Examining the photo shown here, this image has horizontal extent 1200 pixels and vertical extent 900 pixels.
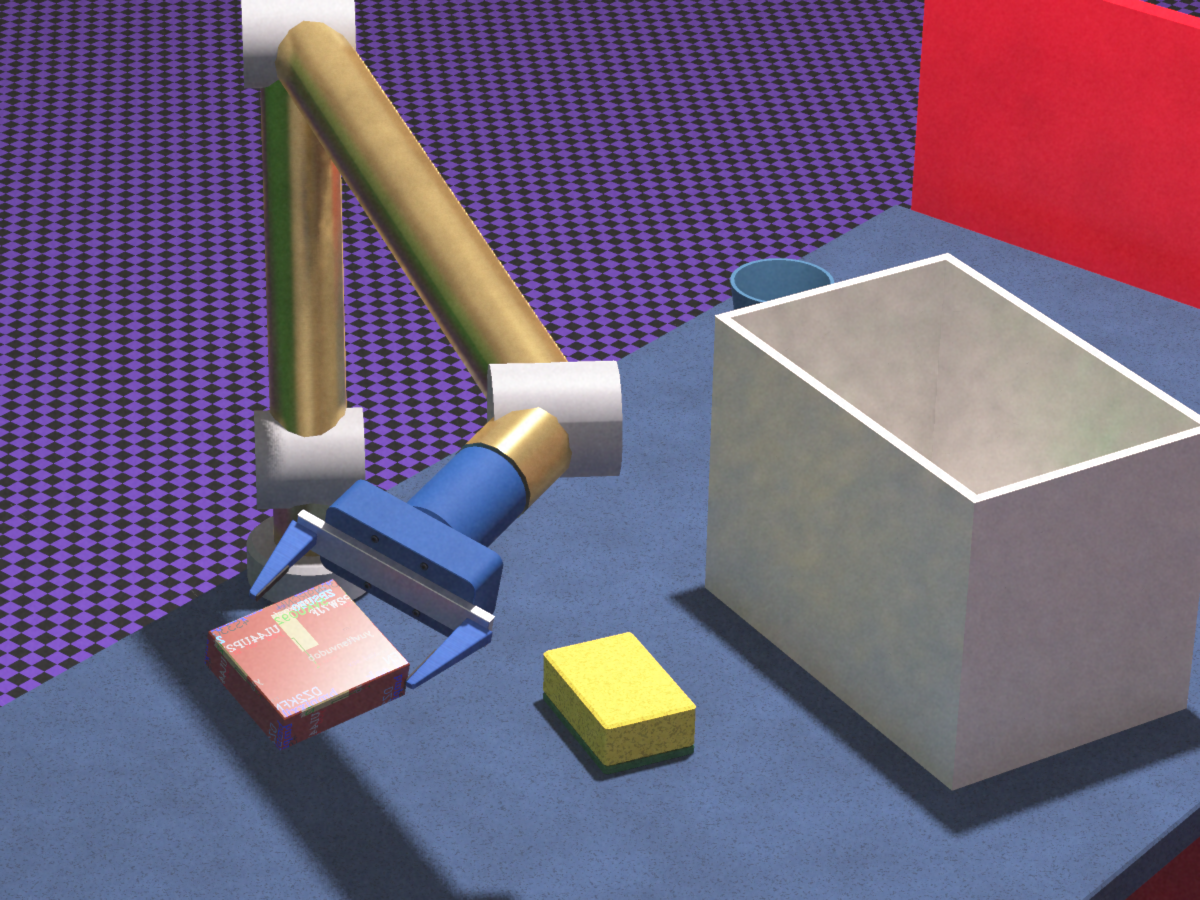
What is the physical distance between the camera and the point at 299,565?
2640 mm

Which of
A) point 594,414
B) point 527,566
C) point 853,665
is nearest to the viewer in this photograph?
point 594,414

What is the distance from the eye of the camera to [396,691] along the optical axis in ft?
6.823

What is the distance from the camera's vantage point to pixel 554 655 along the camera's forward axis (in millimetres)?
2535

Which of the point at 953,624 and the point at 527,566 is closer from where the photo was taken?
the point at 953,624

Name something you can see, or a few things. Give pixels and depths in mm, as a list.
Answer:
- sponge (618, 703): 2484 mm

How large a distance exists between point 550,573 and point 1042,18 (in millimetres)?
751

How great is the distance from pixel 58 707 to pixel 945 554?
2.019 feet

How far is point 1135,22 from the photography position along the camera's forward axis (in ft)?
10.117

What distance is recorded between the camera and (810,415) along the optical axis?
2.509 meters

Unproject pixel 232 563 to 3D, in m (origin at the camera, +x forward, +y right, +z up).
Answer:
(4.023, -0.397, -0.122)

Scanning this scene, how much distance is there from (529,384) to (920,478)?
31.6 cm

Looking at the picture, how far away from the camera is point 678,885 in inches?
93.34

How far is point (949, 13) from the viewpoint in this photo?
10.509 feet

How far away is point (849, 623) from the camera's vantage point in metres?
2.531

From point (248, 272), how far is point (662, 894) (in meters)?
2.380

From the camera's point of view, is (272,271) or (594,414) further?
(272,271)

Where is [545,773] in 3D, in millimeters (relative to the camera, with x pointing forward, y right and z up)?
(2479, -36, -215)
